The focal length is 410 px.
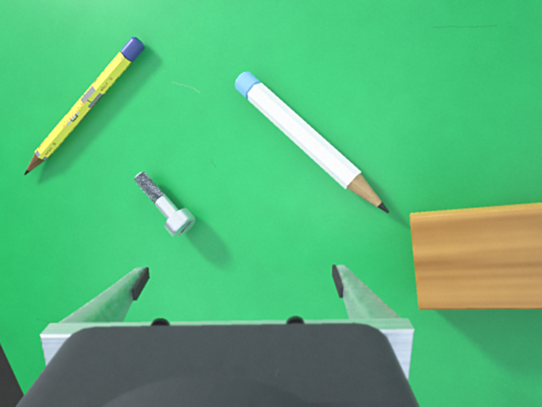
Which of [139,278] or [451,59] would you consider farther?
[451,59]

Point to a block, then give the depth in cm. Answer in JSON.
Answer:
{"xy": [478, 258], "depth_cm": 15.8}

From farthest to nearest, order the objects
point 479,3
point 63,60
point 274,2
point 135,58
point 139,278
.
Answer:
point 63,60 → point 135,58 → point 274,2 → point 479,3 → point 139,278

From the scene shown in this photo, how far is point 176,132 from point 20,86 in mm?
120

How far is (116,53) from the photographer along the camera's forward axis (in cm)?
23.9

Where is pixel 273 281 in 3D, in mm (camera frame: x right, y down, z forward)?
(1, 40, 211)

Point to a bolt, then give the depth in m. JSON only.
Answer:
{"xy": [167, 207], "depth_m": 0.218}

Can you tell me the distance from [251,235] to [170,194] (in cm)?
5.3

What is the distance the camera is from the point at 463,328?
18.1 cm

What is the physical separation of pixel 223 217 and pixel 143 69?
0.10 metres

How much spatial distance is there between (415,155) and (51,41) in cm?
22.6

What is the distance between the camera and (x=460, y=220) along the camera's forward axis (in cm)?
16.0

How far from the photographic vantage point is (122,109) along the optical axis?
0.784ft

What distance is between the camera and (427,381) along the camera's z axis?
0.615 ft

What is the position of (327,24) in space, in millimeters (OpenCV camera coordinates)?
(27, -85, 197)

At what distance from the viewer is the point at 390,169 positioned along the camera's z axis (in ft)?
0.62

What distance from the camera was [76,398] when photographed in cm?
7.7

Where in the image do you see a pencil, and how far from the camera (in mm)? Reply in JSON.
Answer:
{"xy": [306, 138], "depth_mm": 192}

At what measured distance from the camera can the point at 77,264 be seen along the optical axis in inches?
10.02

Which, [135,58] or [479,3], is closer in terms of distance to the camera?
[479,3]
